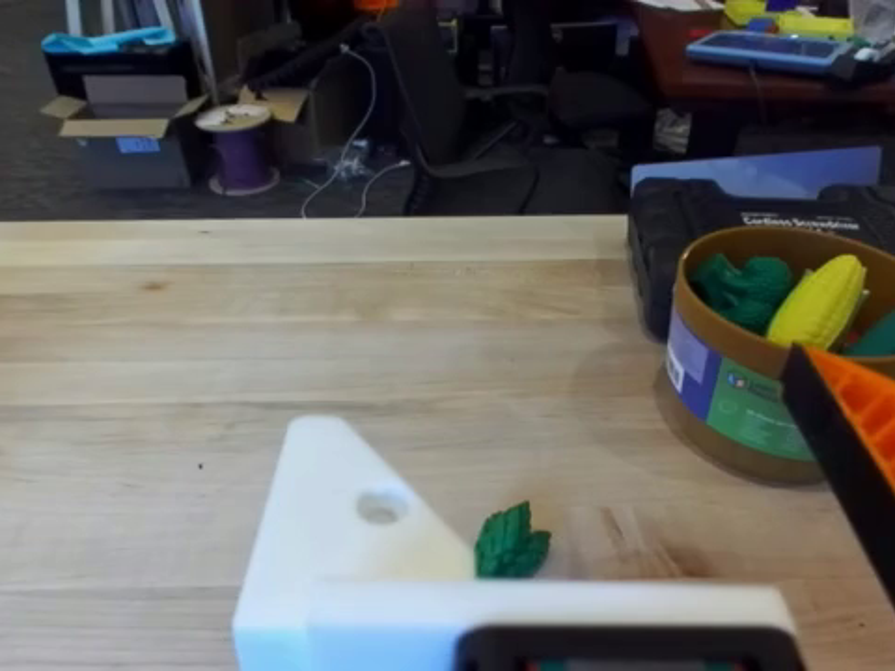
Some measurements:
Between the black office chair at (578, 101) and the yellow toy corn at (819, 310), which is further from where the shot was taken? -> The black office chair lies farther out.
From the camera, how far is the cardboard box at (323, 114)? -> The camera is 311.7cm from the cardboard box at (323, 114).
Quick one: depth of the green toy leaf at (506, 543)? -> That's 32.3cm.
